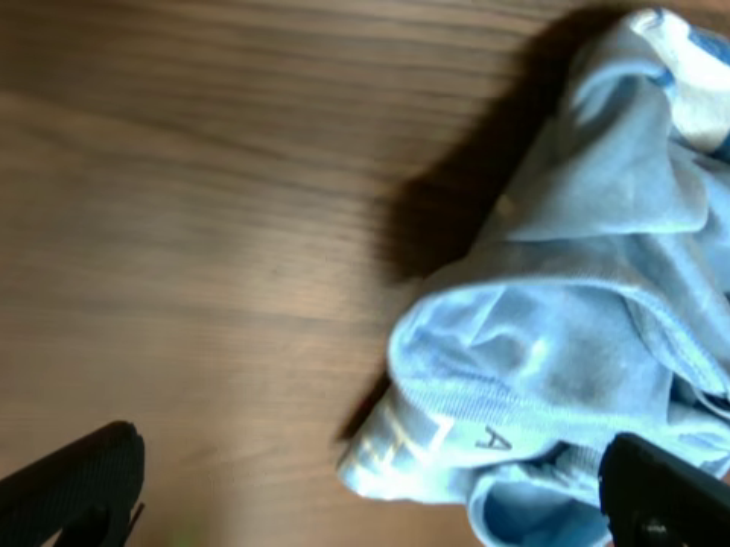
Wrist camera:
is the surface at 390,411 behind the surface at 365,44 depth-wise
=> Yes.
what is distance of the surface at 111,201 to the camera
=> Approximately 16.3 cm.
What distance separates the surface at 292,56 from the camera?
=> Approximately 14.4 cm.
